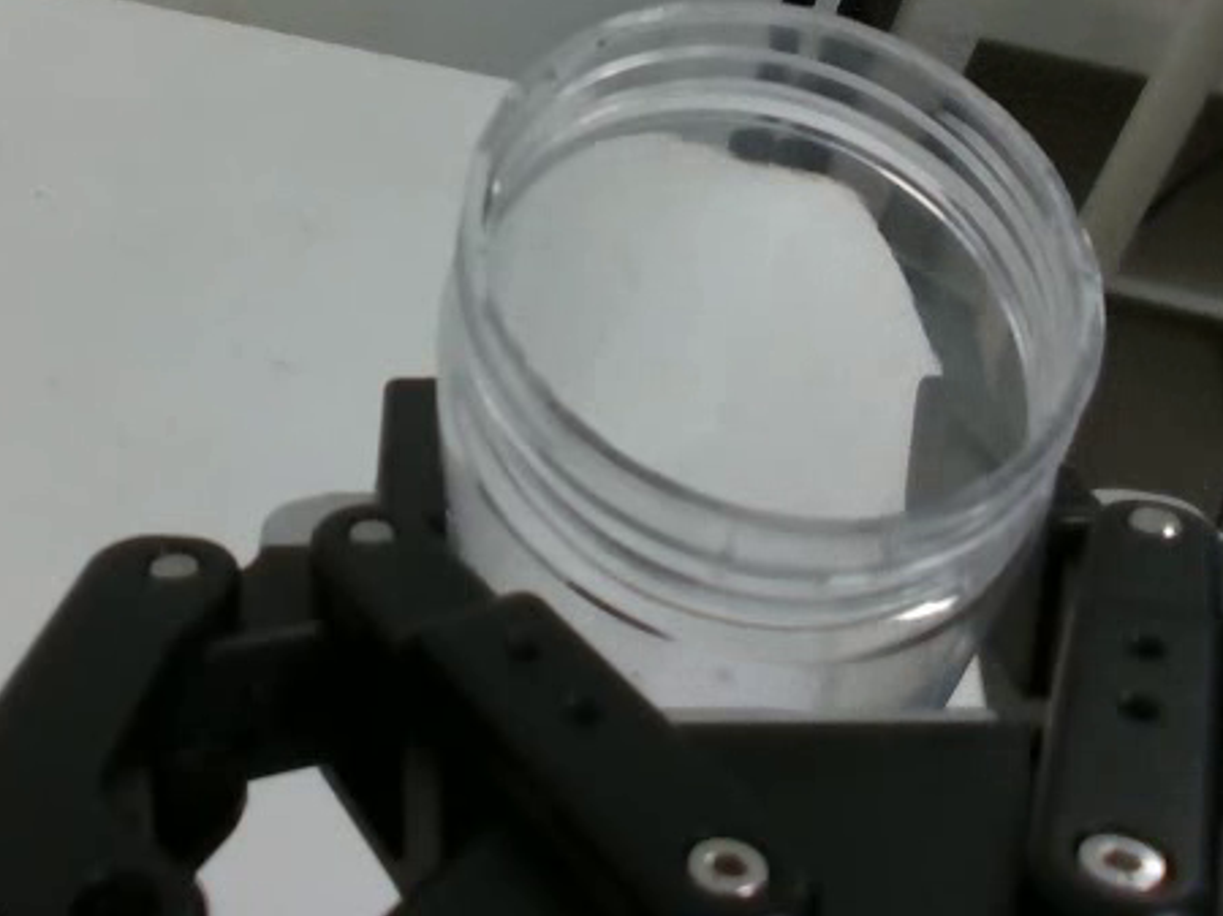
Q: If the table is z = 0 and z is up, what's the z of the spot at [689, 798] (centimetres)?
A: Approx. 37.0 cm
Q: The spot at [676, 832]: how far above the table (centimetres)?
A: Approx. 37.1 cm
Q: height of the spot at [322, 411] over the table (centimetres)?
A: Approx. 0.0 cm
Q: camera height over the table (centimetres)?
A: Approx. 46.0 cm
